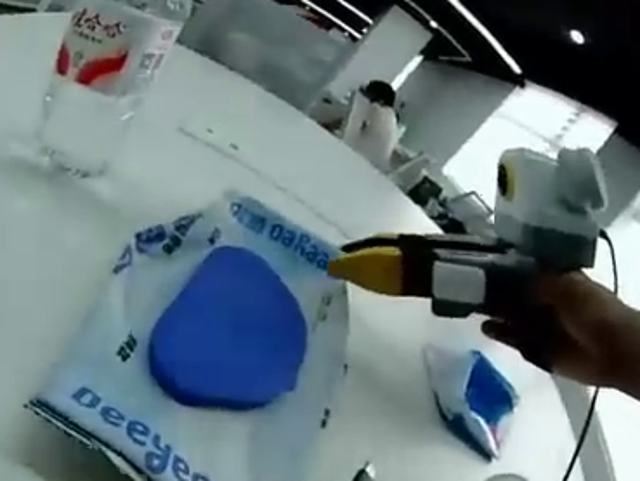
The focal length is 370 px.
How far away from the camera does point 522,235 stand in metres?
0.231

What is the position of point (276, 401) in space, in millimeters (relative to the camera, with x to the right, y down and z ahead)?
(-21, 84, 178)

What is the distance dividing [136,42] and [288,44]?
3.136 feet

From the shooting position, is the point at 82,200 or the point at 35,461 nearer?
the point at 35,461

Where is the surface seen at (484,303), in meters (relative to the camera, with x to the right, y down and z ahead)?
(0.108, 0.033, 0.219)

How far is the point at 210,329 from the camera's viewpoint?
180mm

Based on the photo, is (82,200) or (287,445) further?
(82,200)

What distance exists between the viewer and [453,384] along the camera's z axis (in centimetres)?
29.7

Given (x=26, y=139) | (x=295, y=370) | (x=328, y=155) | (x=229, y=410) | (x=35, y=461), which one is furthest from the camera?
(x=328, y=155)

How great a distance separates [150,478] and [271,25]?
45.46 inches

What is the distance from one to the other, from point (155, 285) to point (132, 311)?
0.082 feet

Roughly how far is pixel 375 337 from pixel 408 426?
79 mm

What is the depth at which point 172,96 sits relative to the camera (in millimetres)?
484

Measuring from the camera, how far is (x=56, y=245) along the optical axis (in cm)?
17.8

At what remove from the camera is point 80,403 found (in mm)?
106

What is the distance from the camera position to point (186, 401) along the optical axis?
147 millimetres

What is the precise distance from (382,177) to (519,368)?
0.456m

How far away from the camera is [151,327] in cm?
16.5

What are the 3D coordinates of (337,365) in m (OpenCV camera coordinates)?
(0.012, 0.076, 0.220)

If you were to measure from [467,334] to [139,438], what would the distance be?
0.431 m

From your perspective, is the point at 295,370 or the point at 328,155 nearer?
the point at 295,370

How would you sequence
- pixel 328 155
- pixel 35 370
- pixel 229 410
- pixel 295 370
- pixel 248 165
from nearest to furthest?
pixel 35 370 < pixel 229 410 < pixel 295 370 < pixel 248 165 < pixel 328 155

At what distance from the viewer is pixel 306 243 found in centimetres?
28.8
